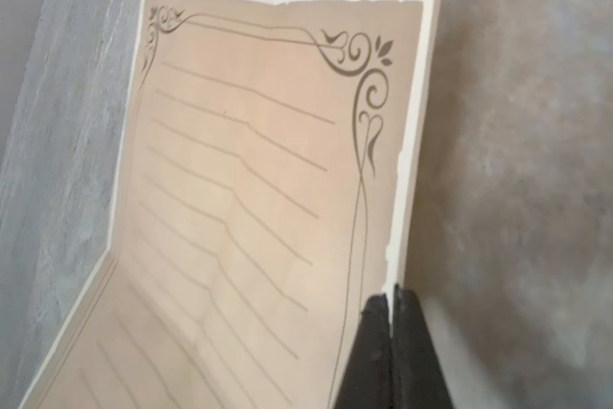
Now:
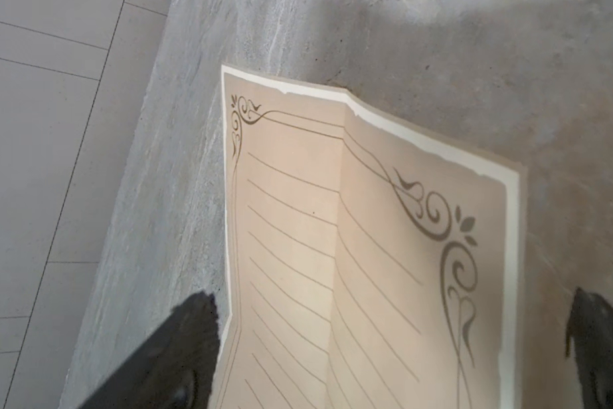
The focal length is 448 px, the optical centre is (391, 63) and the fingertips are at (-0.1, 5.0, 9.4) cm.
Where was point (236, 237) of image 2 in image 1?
[131, 153]
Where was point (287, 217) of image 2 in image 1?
[193, 120]
